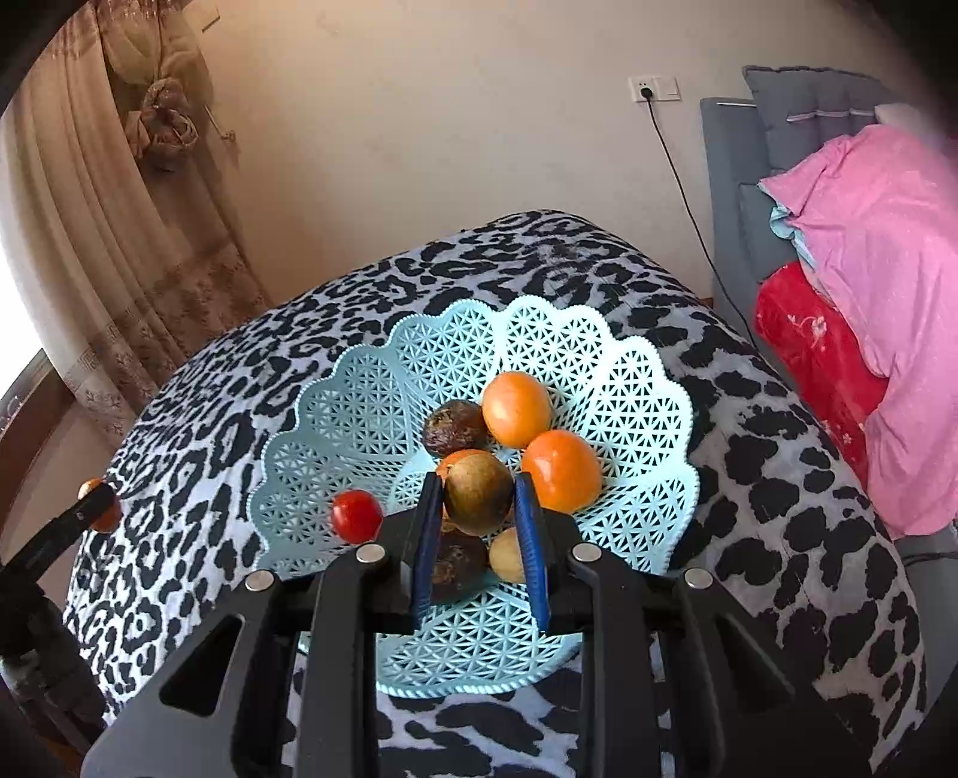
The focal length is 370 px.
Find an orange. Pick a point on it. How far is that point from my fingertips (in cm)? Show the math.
Where the fingertips would meet: at (477, 493), depth ~ 12.9 cm
Orange: at (563, 465), depth ~ 15.7 cm
Ahead = object depth - fingertip depth = 15.7 - 12.9 = 2.8 cm
Right of the fingertips ~ 3.8 cm
Down from the fingertips ~ -0.4 cm
Distance = sqrt(ahead**2 + right**2 + down**2) = sqrt(2.8**2 + 3.8**2 + (-0.4)**2) = 4.7 cm
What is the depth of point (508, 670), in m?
0.088
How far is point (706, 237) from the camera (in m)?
1.071
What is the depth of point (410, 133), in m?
0.914
